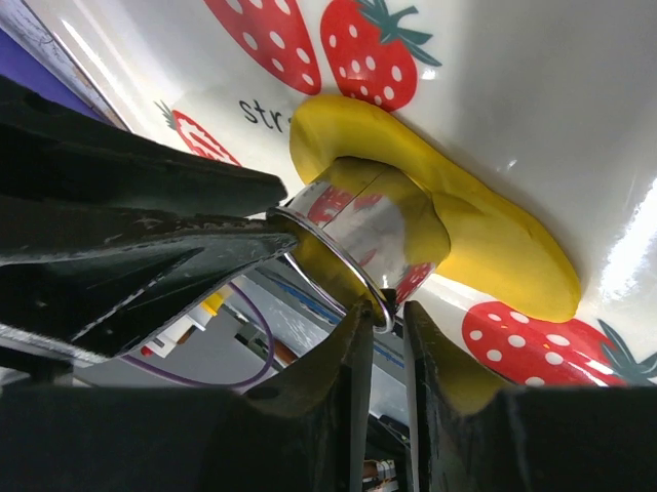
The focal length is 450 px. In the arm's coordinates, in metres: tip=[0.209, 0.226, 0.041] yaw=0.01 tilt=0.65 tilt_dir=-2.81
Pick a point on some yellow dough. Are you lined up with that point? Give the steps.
Yellow dough: pixel (505, 260)
Spot straight below the gripper: (413, 272)
Error right in the image ≈ 0.025 m
Error up in the image ≈ 0.013 m
Image right, in the arm's axes = (cos(yaw), sin(yaw)) = (cos(0.01), sin(0.01)) = (1.000, 0.010)
Image up, in the arm's axes = (-sin(yaw), cos(yaw)) = (-0.010, 1.000)
Move = error right · image right + error up · image up = 0.025 · (1.000, 0.010) + 0.013 · (-0.010, 1.000) = (0.025, 0.013) m
New position = tip + move = (0.209, 0.226) + (0.025, 0.013) = (0.234, 0.239) m
Distance to move = √(0.025² + 0.013²) = 0.028 m
Lined up (within 0.02 m)? 0.028 ≥ 0.02, so no
